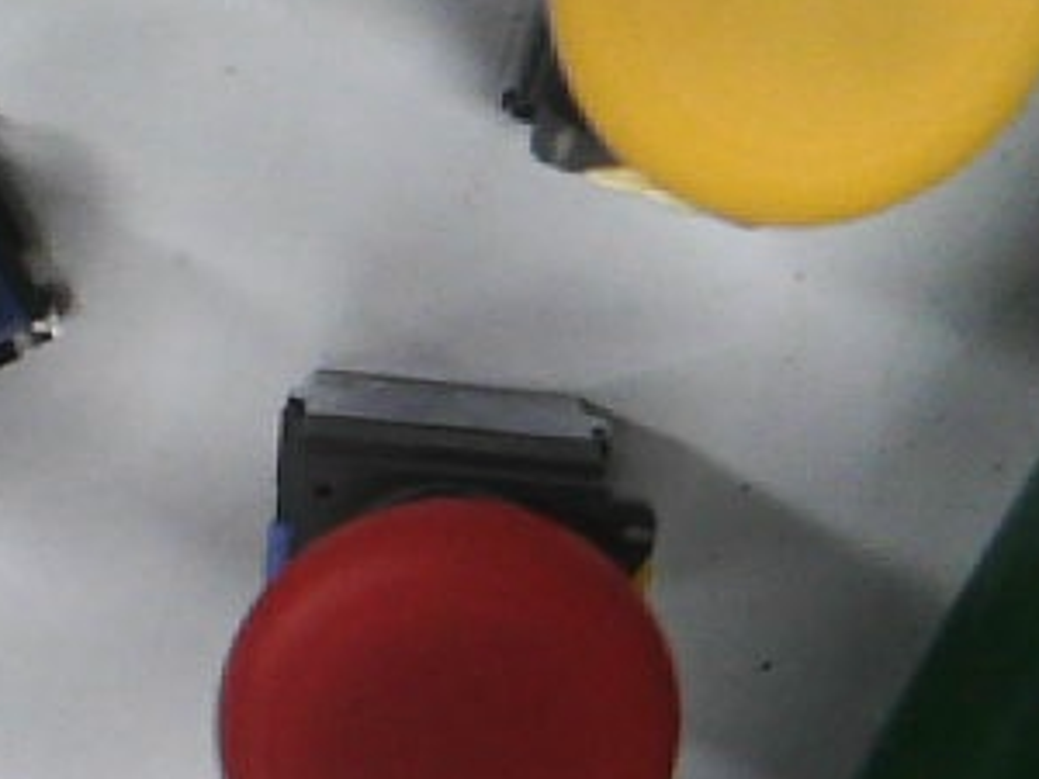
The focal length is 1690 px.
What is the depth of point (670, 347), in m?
0.205
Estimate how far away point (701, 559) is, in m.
0.213
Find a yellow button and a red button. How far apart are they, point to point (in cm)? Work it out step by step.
Yellow button: at (808, 8), depth ≈ 12.2 cm
Red button: at (445, 701), depth ≈ 13.7 cm
Difference in the image plane ≈ 5.7 cm
Depth difference = 13.7 − 12.2 = 1.5 cm
Straight-line distance = √(difference in the image plane² + depth difference²) = √(5.7² + 1.5²) = 5.9 cm
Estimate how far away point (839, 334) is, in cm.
20.5
